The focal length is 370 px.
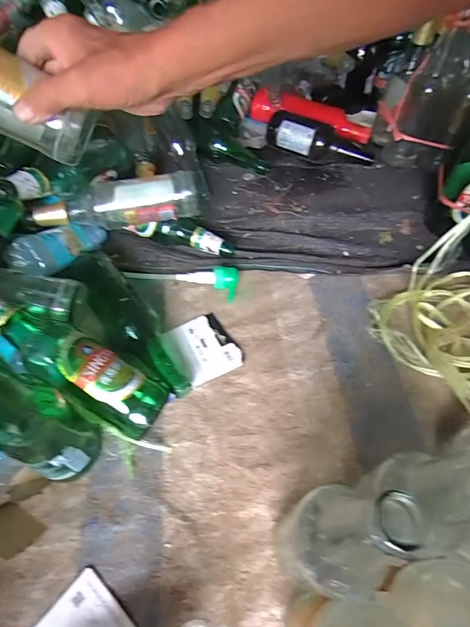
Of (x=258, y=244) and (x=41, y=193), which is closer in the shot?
(x=41, y=193)

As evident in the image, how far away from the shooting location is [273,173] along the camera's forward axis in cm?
75.6

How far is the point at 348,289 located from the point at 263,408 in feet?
0.799

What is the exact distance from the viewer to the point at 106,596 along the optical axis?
37.4 cm

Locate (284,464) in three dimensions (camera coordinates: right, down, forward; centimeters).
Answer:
(5.7, 17.4, 43.3)

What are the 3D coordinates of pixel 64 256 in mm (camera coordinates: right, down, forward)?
(-251, -85, 541)

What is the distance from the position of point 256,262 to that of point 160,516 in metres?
0.393

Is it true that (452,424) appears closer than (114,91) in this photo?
No

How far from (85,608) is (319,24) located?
55.8 centimetres

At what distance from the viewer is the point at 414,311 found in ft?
1.777

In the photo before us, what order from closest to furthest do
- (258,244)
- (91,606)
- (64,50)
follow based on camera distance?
(64,50) → (91,606) → (258,244)

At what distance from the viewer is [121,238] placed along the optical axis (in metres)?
0.655

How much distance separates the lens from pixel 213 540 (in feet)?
1.304

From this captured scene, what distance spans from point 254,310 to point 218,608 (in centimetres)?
35.7

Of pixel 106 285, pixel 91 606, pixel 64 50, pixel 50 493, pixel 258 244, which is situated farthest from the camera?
pixel 258 244

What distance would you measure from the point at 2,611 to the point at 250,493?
26.3 centimetres

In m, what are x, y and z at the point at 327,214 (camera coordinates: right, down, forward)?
(0.176, -0.188, 0.687)

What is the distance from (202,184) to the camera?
72.1 cm

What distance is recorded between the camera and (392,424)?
47.1 centimetres

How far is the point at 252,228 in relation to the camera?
672 millimetres

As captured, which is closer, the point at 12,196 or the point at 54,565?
the point at 54,565

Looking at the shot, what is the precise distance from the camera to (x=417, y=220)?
669mm

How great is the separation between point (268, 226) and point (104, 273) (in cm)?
30.1
